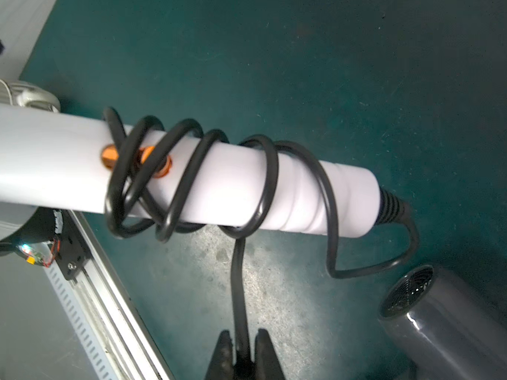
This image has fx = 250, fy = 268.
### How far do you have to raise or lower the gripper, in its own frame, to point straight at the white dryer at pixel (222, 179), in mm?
Move 52 millimeters up.

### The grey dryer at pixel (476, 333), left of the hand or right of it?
For the grey dryer at pixel (476, 333), it's right.

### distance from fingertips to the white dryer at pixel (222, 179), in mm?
I estimate 60 millimeters.

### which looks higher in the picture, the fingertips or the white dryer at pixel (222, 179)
The white dryer at pixel (222, 179) is higher in the picture.

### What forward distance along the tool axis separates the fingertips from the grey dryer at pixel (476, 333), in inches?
Around 2.5 inches to go.

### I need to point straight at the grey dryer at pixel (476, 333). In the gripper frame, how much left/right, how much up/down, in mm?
Shift 173 millimeters right and 75 millimeters down.

